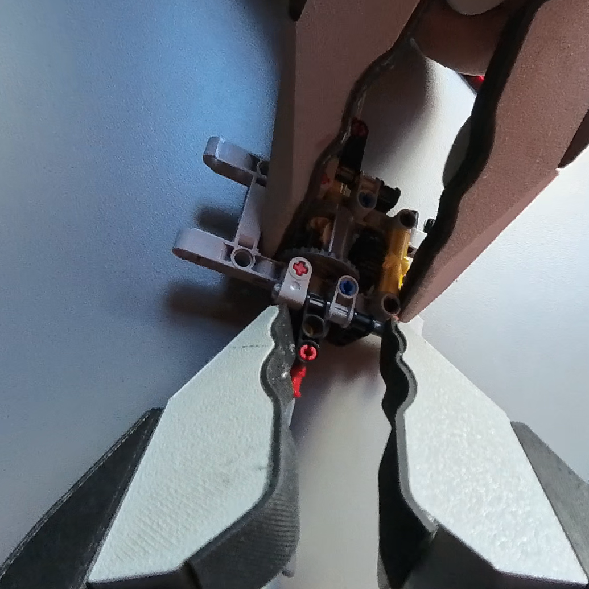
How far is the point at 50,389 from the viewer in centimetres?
13.8

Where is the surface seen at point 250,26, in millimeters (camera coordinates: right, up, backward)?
(-15, 103, -203)

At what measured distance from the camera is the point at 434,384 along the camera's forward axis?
0.097 metres

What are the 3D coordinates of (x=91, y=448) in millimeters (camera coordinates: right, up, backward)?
(-58, -46, -134)

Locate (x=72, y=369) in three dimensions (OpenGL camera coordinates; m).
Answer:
(-0.065, -0.024, -0.141)

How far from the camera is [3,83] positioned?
16.8cm

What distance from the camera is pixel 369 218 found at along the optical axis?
0.162 m

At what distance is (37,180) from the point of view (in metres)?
0.159

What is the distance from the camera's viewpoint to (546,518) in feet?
0.208

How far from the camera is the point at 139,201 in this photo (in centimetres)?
16.5

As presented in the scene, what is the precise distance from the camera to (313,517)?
14.0cm

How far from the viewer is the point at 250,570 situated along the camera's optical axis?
6.5cm
